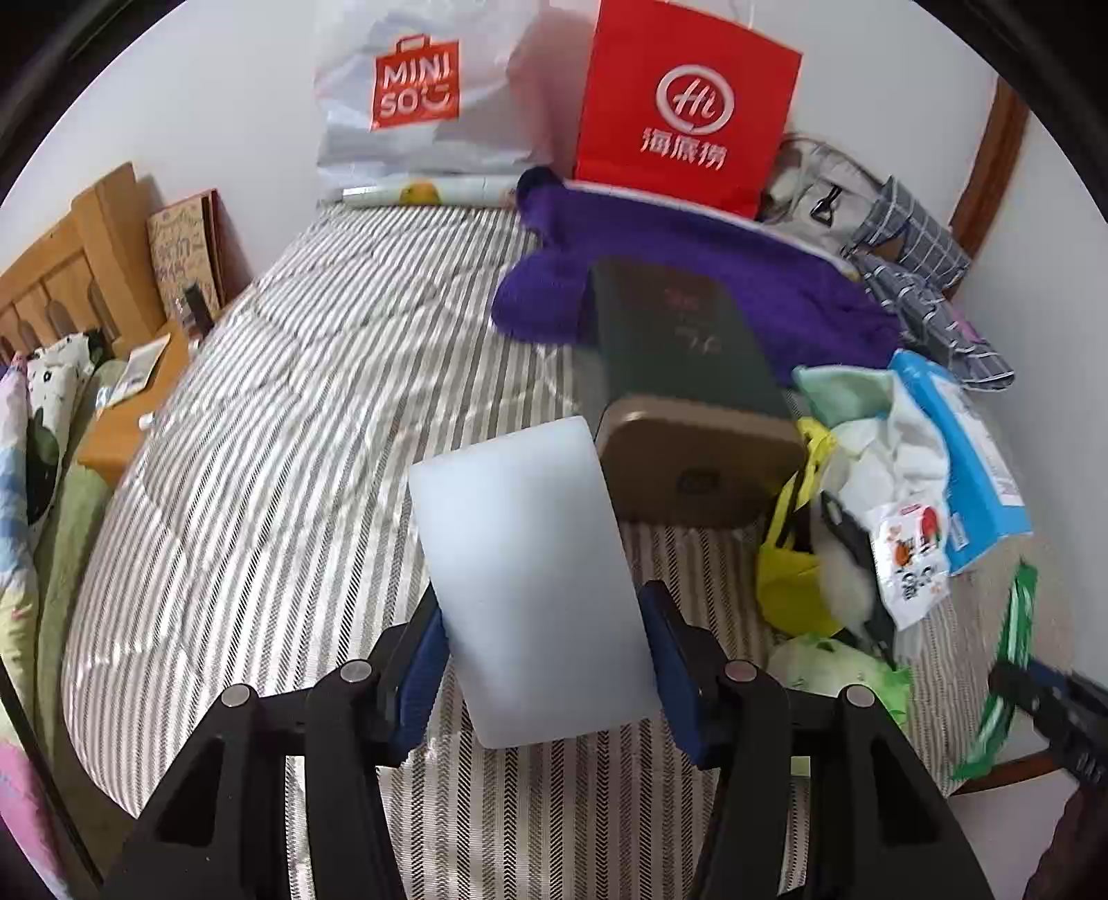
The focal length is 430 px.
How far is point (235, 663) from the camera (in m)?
0.122
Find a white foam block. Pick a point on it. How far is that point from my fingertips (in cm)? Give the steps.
Where the fingertips would meet: at (546, 591), depth ≈ 13.1 cm
White foam block: at (534, 575), depth ≈ 9.5 cm
Forward = object depth - fingertip depth = 9.5 - 13.1 = -3.6 cm
Right of the fingertips ≈ -0.3 cm
Down from the fingertips ≈ -1.3 cm
Distance = √(forward² + right² + down²) = √((-3.6)² + (-0.3)² + (-1.3)²) = 3.8 cm
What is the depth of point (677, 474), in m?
0.151
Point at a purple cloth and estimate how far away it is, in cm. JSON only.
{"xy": [796, 298], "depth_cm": 33.5}
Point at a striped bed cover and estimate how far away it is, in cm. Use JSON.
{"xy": [291, 430], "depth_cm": 18.7}
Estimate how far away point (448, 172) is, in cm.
33.3
